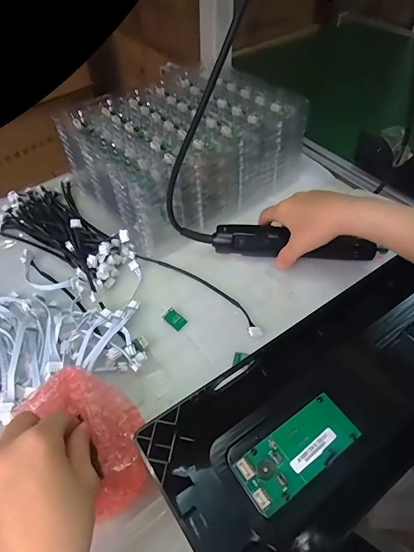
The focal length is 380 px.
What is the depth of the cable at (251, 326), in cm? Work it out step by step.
Opposite edges: (136, 254), (259, 337)
Actual size across the line of sight ≈ 17.6 cm
Apparent size = √((259 - 136)² + (337 - 254)²) = 148 px
Distance from the camera = focal length × actual size / apparent size = 380 × 17.6 / 148 = 45.2 cm
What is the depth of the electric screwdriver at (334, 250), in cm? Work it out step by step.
Opposite edges: (211, 242), (382, 249)
Actual size across the line of sight ≈ 21.4 cm
Apparent size = √((382 - 211)² + (249 - 242)²) = 171 px
Distance from the camera = focal length × actual size / apparent size = 380 × 21.4 / 171 = 47.6 cm
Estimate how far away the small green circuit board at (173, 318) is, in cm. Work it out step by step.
Opposite edges: (165, 311), (183, 327)
Actual size across the line of sight ≈ 2.6 cm
Apparent size = √((183 - 165)² + (327 - 311)²) = 24 px
Distance from the camera = focal length × actual size / apparent size = 380 × 2.6 / 24 = 41.2 cm
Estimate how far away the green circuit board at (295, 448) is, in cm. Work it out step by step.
Opposite edges: (247, 494), (343, 412)
Actual size across the line of sight ≈ 10.8 cm
Apparent size = √((343 - 247)² + (494 - 412)²) = 126 px
Distance from the camera = focal length × actual size / apparent size = 380 × 10.8 / 126 = 32.6 cm
